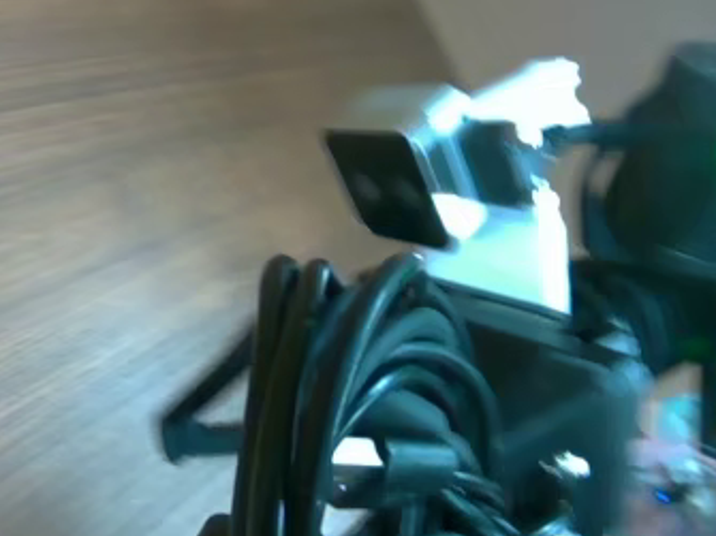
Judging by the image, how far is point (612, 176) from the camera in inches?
9.49

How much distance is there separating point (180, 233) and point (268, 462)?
14.31 inches

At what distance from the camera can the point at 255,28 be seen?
0.57 meters

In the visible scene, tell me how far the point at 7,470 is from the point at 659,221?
281 millimetres

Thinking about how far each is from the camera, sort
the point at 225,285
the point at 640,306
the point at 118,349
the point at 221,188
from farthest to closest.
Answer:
the point at 221,188 > the point at 225,285 > the point at 118,349 > the point at 640,306

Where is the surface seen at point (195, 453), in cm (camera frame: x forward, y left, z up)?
(21.6, 5.2, -6.0)

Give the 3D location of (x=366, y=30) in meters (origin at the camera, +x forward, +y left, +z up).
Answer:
(0.725, -0.006, 0.241)

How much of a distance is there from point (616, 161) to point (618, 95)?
615 mm

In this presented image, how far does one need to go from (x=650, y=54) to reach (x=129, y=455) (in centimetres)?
68.1

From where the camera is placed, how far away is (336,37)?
672 millimetres

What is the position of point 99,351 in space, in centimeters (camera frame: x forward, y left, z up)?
(35.2, 13.7, -4.4)

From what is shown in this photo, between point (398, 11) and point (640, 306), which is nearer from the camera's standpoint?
point (640, 306)

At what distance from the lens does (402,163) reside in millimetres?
192

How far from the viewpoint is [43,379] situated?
0.32m

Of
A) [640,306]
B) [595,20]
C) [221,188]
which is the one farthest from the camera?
[595,20]

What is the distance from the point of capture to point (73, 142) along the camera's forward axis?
38.9cm

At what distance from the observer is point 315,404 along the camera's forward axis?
3.38 inches

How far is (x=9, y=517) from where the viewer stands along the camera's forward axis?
0.936 ft

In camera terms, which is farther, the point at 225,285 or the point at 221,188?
the point at 221,188

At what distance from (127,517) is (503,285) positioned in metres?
0.23

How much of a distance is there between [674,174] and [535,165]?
2.16 inches

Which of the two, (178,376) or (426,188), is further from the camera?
(178,376)

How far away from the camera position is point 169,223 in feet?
1.39
